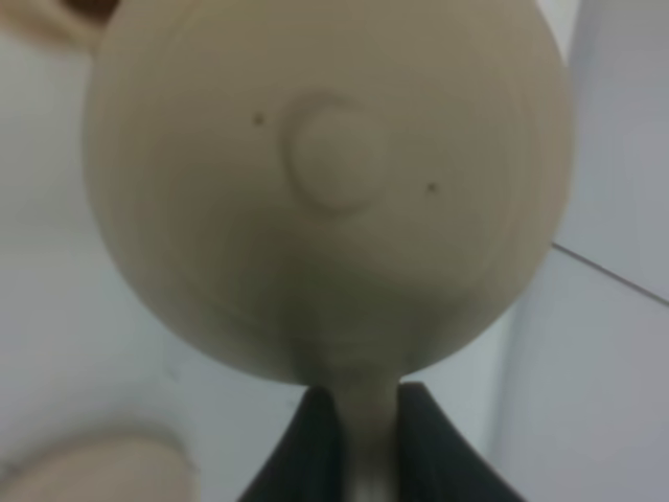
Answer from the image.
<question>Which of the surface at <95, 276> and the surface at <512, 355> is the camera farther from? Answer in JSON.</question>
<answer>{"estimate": "surface at <512, 355>"}</answer>
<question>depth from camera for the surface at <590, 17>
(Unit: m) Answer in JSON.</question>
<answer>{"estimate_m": 0.408}</answer>
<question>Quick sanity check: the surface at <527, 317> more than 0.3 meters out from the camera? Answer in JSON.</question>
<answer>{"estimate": true}</answer>
